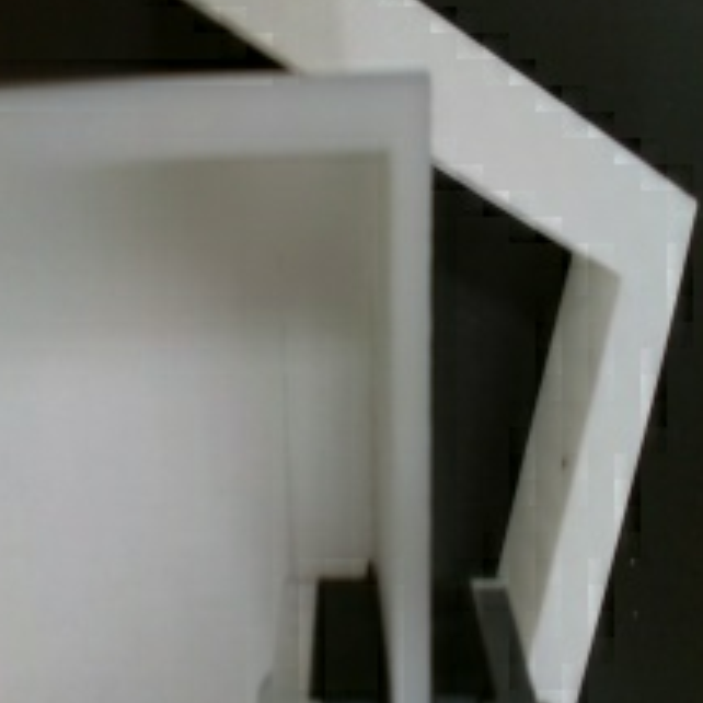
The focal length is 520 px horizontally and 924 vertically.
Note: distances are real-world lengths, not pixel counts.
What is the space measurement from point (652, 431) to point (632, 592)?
38 mm

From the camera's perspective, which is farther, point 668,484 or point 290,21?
point 668,484

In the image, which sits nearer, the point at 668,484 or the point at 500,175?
the point at 500,175

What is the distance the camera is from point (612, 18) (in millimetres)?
176

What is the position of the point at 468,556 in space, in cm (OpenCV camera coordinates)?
(4.4, 4.4, 19.7)

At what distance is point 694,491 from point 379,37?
0.539 ft

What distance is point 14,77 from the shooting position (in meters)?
0.158

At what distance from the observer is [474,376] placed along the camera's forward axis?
18.7cm

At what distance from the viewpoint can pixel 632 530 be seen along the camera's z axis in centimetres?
20.5

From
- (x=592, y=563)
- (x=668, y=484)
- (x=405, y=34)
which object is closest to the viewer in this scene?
(x=405, y=34)

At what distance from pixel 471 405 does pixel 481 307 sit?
0.021m

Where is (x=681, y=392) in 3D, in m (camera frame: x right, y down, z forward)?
(0.127, 0.009, 0.200)

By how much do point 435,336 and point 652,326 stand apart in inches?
2.68

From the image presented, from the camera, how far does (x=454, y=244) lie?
180 millimetres

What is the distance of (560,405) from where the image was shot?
179mm

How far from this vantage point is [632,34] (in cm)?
17.7

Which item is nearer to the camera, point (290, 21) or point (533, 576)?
point (290, 21)

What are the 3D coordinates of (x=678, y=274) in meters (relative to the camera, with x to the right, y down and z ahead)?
(0.103, -0.014, 0.162)

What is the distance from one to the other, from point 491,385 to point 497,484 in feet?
0.072

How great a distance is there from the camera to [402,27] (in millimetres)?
145

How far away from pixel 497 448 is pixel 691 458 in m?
0.081

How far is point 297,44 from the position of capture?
147 mm

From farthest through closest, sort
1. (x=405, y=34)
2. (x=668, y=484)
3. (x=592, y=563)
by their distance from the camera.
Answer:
(x=668, y=484), (x=592, y=563), (x=405, y=34)
